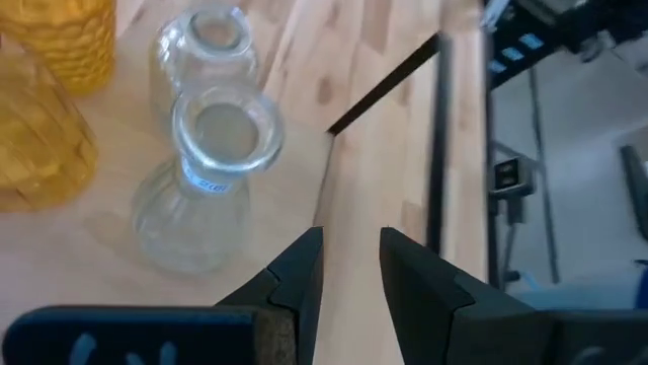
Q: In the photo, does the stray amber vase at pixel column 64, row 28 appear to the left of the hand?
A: yes
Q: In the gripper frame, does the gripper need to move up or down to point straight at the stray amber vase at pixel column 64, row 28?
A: It's up.
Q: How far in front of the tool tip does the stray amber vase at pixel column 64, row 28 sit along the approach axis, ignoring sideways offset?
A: It's 3.1 inches.
